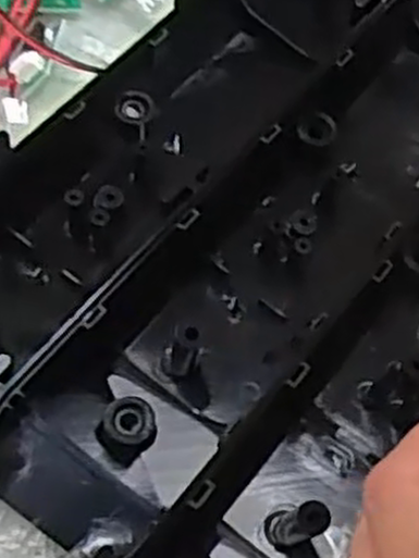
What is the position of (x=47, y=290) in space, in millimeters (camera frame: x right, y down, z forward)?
(-45, 4, 249)

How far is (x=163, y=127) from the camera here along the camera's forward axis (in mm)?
276

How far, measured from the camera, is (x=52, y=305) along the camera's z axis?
248 mm

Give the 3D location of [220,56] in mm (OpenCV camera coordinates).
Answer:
(5, -74, 297)

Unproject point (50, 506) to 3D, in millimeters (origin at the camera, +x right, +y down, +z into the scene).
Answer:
(-38, 55, 206)

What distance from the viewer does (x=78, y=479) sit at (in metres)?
0.210

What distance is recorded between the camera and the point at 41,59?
28.8 centimetres

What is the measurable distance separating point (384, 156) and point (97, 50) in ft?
0.360

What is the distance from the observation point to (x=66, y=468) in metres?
0.211

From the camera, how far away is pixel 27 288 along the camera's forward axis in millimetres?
249

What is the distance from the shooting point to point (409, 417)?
216mm

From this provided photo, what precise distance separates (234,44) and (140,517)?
167mm

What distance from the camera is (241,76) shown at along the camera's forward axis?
0.958 ft

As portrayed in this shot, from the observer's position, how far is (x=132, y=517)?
0.207 metres
